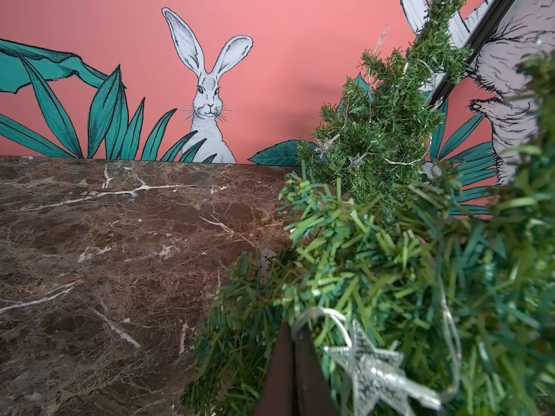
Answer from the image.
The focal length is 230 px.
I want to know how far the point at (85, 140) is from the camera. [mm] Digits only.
526
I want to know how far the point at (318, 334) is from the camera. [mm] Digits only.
92
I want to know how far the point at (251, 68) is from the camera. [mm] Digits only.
519
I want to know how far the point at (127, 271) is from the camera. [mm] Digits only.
393
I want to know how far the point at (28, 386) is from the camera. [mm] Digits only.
287
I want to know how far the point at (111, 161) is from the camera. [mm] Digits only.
536
